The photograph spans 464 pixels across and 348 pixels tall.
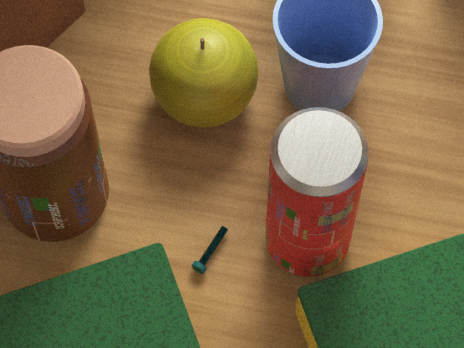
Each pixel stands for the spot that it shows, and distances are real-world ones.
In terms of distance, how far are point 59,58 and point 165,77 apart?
0.11 metres

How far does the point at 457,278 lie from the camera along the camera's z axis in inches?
30.50

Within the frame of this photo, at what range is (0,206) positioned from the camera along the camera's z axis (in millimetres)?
838

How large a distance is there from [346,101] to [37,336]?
0.818 ft

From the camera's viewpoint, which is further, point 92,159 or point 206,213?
point 206,213

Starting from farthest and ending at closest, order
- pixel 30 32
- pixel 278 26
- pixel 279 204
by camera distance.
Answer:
pixel 30 32, pixel 278 26, pixel 279 204

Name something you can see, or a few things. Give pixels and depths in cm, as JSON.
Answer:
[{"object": "cup", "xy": [325, 43], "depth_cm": 86.6}, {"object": "can", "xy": [314, 190], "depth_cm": 69.8}]

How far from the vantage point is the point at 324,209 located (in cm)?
71.6

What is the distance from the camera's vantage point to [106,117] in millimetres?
863

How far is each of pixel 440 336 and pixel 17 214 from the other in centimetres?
26.0

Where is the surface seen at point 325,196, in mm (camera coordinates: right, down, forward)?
(49, 12, 700)

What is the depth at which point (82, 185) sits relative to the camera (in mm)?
769

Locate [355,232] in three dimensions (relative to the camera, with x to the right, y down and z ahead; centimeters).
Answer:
(7.8, 3.7, 83.0)

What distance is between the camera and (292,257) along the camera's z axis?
789 mm

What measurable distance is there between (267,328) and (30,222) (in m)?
0.16

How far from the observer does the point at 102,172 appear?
798 millimetres

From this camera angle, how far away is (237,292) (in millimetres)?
814

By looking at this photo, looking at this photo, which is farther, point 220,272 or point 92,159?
point 220,272
